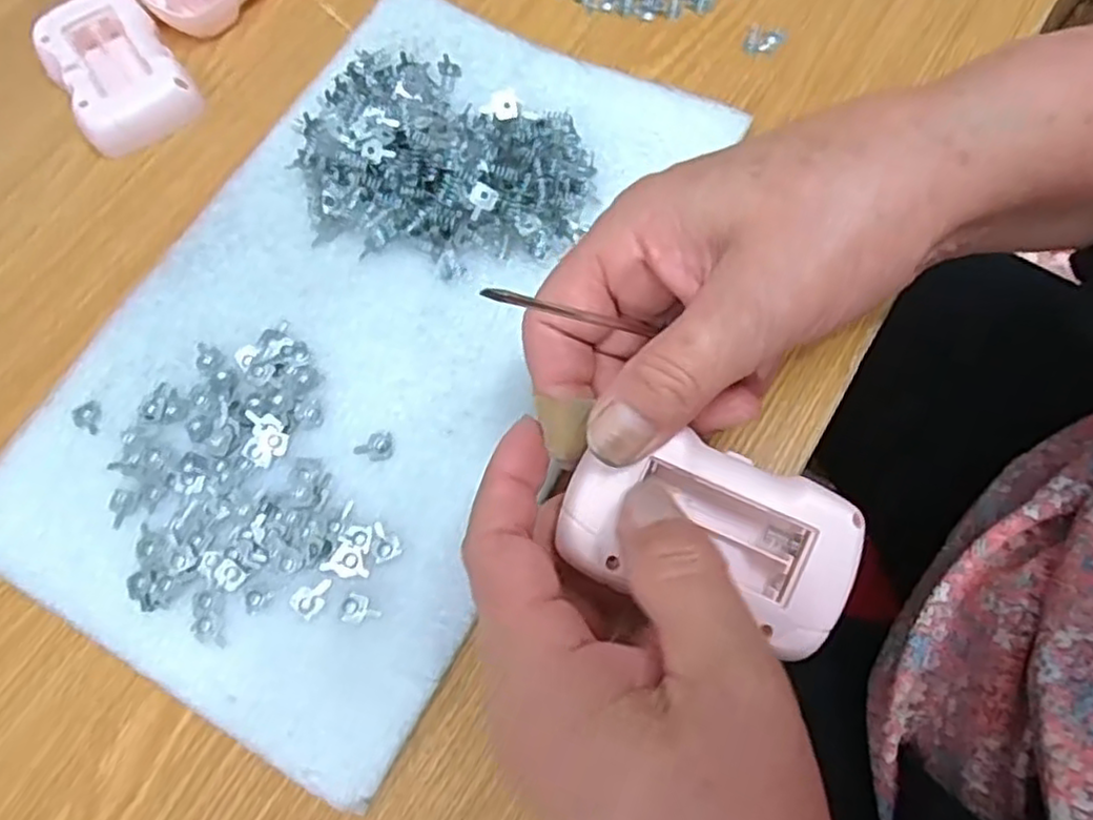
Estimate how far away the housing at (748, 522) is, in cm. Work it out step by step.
Endpoints: (571, 474), (851, 593)
Real size ≈ 9.0 cm
Size in the image = √((851 - 571)² + (593 - 474)²) = 304 px
Focal length ≈ 720 px
Depth = focal length × real size / size in the image = 720 × 9.0 / 304 = 21.3 cm
